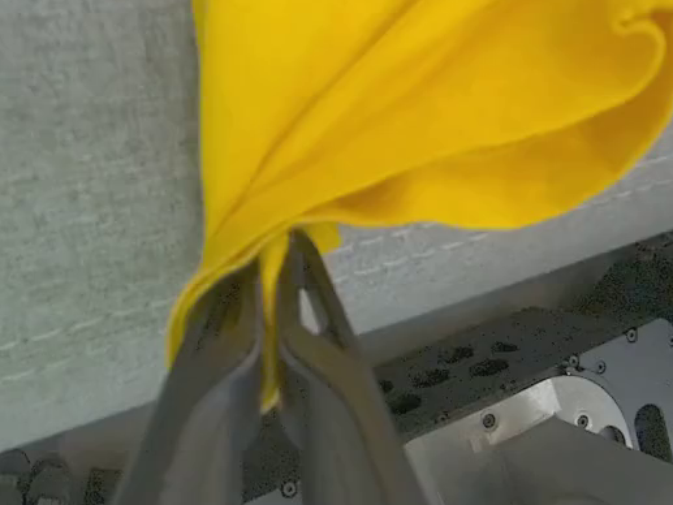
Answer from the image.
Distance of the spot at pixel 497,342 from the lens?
15.6 inches or so.
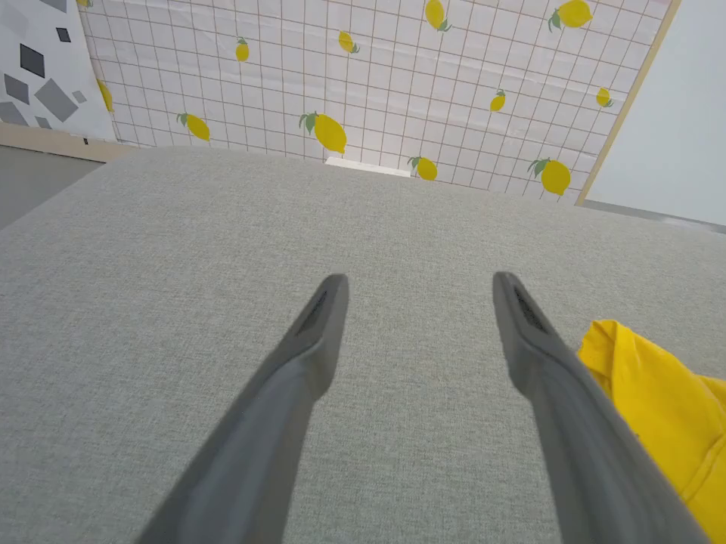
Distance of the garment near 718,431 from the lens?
7.3 inches or so.
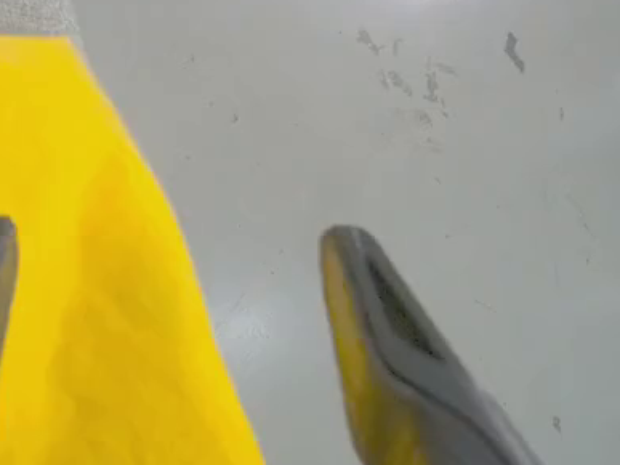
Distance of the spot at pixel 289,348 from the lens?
29.2 inches or so.
